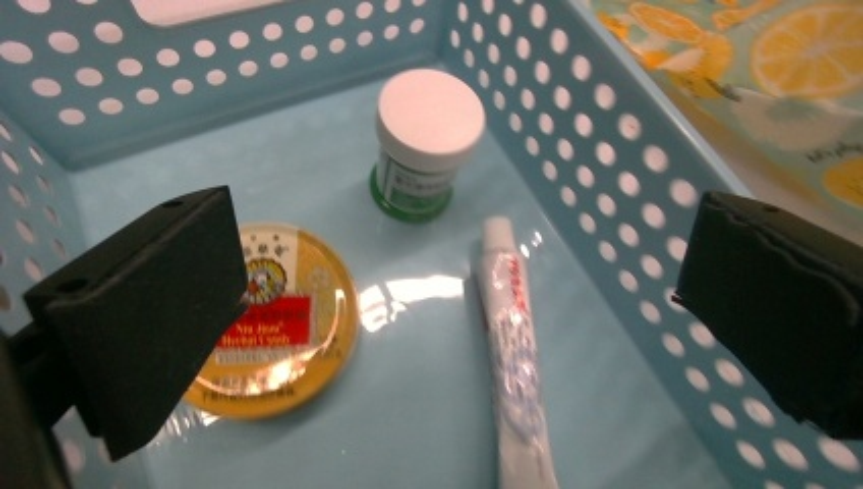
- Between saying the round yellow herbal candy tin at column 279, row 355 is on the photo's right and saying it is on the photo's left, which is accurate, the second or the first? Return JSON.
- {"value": "the second"}
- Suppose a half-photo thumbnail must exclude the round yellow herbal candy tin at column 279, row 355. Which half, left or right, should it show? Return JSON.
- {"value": "right"}
